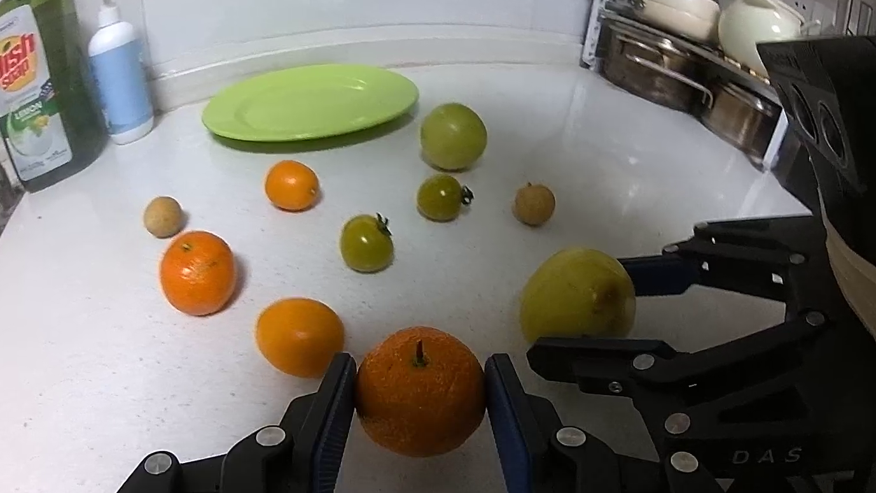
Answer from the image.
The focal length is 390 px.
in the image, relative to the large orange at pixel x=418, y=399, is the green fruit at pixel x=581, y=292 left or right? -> Right
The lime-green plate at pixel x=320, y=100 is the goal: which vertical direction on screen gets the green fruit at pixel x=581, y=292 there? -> Up
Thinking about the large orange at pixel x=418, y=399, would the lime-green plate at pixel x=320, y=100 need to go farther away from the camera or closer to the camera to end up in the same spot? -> Closer
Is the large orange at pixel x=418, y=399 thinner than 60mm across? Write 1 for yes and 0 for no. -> 1
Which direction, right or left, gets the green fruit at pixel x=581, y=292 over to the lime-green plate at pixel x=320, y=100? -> Left
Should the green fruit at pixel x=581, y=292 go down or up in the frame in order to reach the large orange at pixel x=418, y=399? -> Down
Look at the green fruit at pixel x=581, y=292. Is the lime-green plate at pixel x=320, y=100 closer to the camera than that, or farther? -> Farther
